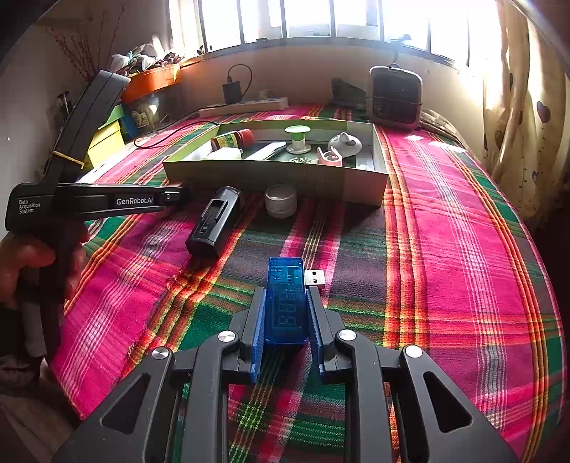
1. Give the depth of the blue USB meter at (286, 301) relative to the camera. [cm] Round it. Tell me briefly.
11 cm, roughly.
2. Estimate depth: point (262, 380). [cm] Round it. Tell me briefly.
10 cm.
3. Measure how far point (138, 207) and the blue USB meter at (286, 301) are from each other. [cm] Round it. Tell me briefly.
Straight line: 11 cm.
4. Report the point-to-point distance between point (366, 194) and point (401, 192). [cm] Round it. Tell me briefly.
Estimated: 5 cm.
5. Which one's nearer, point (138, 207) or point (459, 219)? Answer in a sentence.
Point (138, 207) is nearer.
